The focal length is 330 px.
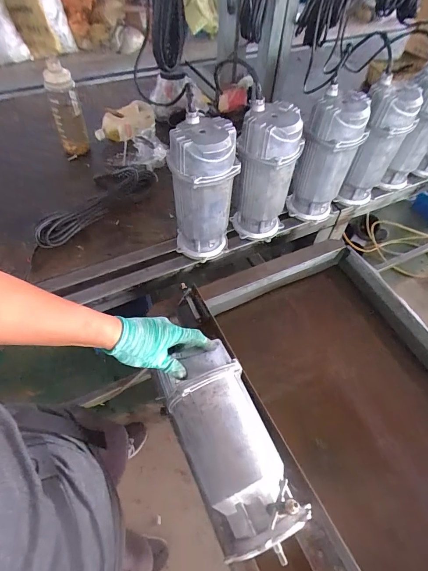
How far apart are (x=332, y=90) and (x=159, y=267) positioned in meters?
0.552

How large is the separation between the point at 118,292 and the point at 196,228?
9.31 inches

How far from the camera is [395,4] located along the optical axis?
3.235 ft

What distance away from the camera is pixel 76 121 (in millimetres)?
1048

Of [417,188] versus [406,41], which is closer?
[417,188]

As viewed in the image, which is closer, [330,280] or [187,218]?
[187,218]

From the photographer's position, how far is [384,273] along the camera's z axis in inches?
70.12

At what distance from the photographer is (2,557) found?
0.249 metres

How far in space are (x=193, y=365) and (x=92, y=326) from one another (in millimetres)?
175

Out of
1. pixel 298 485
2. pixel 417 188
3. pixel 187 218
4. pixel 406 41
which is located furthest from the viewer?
pixel 406 41

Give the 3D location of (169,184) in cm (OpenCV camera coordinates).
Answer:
(-13.4, -30.1, 99.1)

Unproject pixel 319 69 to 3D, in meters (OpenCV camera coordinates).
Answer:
(0.316, -0.644, 0.989)

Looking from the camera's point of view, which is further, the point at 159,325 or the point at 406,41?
the point at 406,41

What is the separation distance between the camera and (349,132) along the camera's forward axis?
27.76 inches

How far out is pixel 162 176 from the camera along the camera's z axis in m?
1.008

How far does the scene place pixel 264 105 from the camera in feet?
2.200

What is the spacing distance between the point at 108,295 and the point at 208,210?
0.985 feet

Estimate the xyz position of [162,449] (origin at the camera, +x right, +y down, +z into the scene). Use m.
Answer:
(-0.202, 0.639, 1.288)

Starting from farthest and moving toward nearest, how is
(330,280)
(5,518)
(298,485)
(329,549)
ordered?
1. (330,280)
2. (298,485)
3. (329,549)
4. (5,518)

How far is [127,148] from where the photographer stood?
109.1 cm

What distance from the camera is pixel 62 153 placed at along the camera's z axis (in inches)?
43.97

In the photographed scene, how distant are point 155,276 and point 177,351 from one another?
0.291m

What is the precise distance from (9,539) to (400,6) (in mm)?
1466
